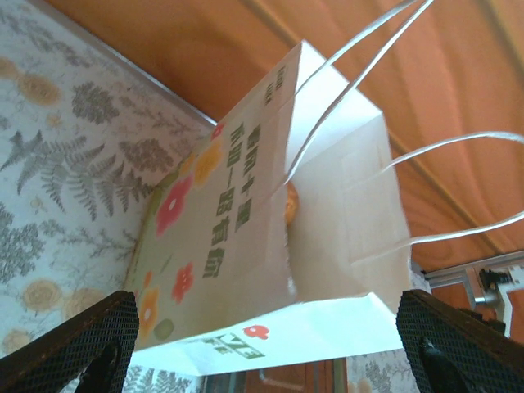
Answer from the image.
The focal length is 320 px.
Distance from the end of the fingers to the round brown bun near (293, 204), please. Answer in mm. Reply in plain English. Distance is 226mm.
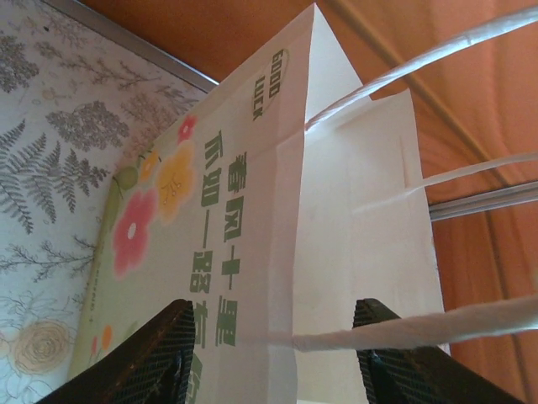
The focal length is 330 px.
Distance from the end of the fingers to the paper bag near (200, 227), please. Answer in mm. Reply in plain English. Distance is 77mm.
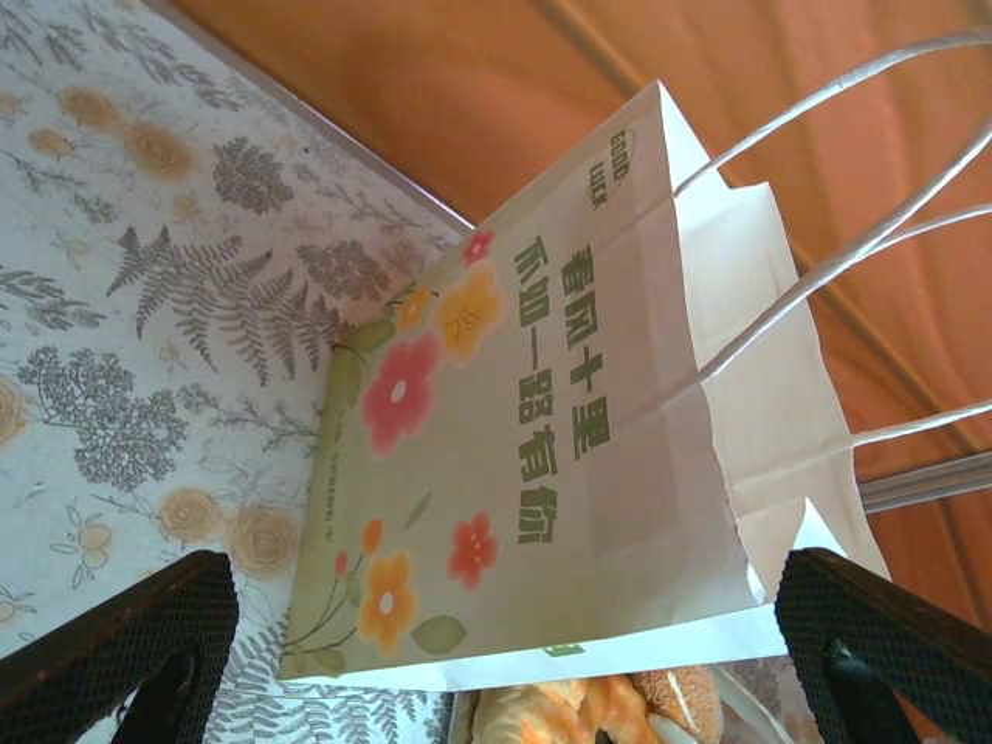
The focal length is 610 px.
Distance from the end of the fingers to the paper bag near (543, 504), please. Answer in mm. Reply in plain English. Distance is 117mm.
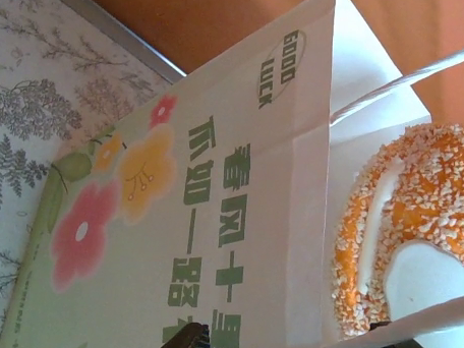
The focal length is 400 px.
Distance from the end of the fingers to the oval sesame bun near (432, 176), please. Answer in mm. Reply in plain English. Distance is 92mm.
